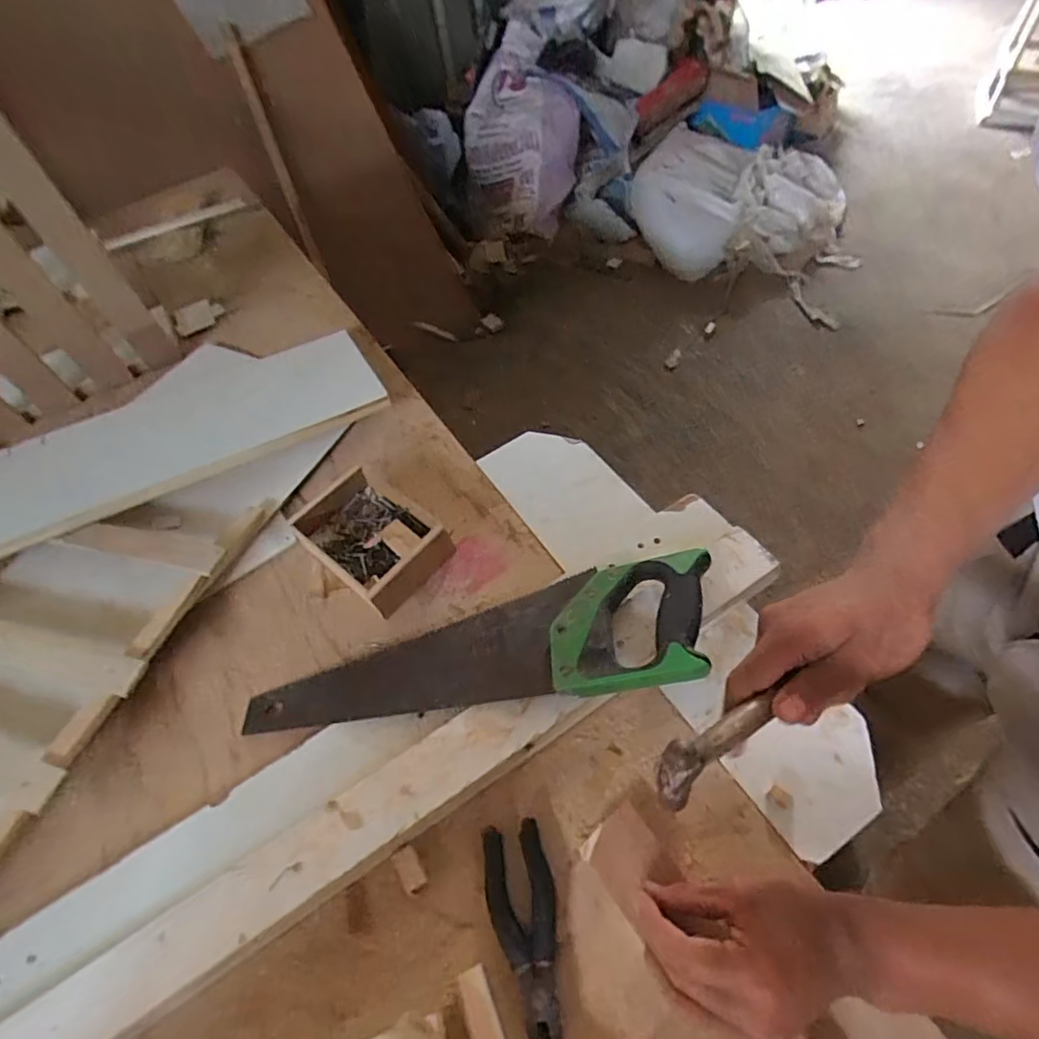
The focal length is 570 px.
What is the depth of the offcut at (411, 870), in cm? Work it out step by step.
Endpoints: (400, 848), (419, 892)
True size ≈ 3.8 cm
Size in pixels = √((419 - 400)² + (892 - 848)²) = 48 px
Distance = focal length × true size / size in pixels = 570 × 3.8 / 48 = 45.1 cm
